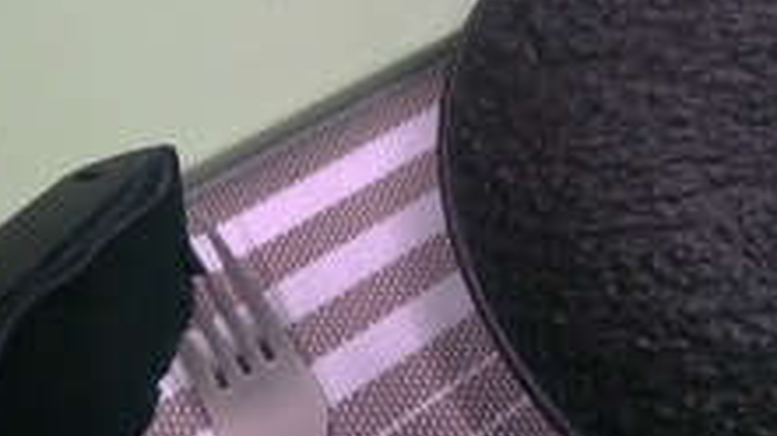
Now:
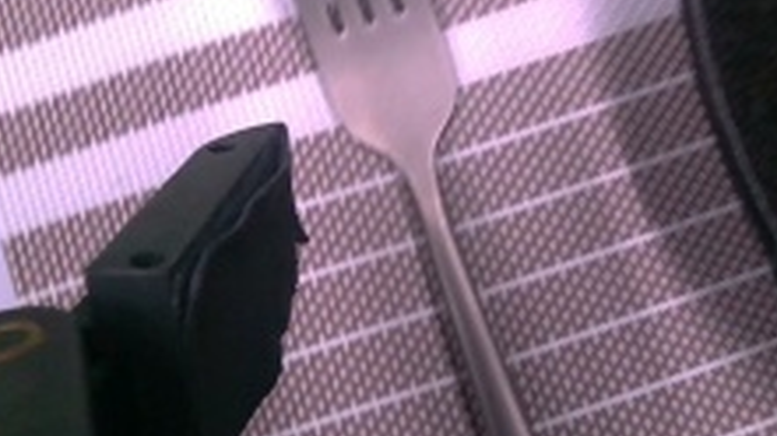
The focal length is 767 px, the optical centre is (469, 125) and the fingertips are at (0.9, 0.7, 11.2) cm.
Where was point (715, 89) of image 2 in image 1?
[510, 351]
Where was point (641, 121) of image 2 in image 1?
[476, 394]
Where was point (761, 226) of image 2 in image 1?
out of view
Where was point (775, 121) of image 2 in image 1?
[558, 363]
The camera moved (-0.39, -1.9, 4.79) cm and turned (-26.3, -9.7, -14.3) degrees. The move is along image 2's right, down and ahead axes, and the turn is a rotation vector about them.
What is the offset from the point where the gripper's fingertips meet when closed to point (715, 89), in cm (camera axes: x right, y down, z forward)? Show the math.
Match in image 1: (510, 351)
Lens distortion: small
With the camera's turn undone = (510, 351) rotated by (26.3, 9.7, 14.3) degrees = (627, 15)
Shift in x = 627 - 715 = -88 px
Pixels from centre = 627 - 469 = 158 px
Depth = (focal length × move right - pixels from centre × move ahead) / shift = (767 × (-0.39) - 158 × 4.79) / (-88) = (-299.13 - 756.82) / (-88) = -1055.95 / (-88) = 12.0 cm
Right of the camera = (x - centre x) × depth / focal length = (715 - 469) × 12.0 / 767 = 3.8 cm
Down from the camera = (y - centre y) × depth / focal length = (89 - 125) × 12.0 / 767 = -0.6 cm
Offset = (right, down, depth) - fingertips = (3.8, -0.6, 12.0) - (0.9, 0.7, 11.2) = (2.9, -1.3, 0.8) cm
Would the fingertips close on that exact spot? maybe
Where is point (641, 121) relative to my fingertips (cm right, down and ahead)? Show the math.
Match in image 1: (476, 394)
Lens distortion: small
With the camera's turn undone = (476, 394) rotated by (26.3, 9.7, 14.3) degrees = (583, 45)
Shift in y = 45 - 121 = -76 px
Pixels from centre = 45 - 125 = -80 px
Depth = (focal length × move down - pixels from centre × move ahead) / shift = (767 × (-1.9) - (-80) × 4.79) / (-76) = (-1457.3 - (-383.2)) / (-76) = -1074.1 / (-76) = 14.1 cm
Right of the camera = (x - centre x) × depth / focal length = (641 - 469) × 14.1 / 767 = 3.2 cm
Down from the camera = (y - centre y) × depth / focal length = (121 - 125) × 14.1 / 767 = -0.1 cm
Offset = (right, down, depth) - fingertips = (3.2, -0.1, 14.1) - (0.9, 0.7, 11.2) = (2.3, -0.8, 2.9) cm
Would the fingertips close on that exact spot? no
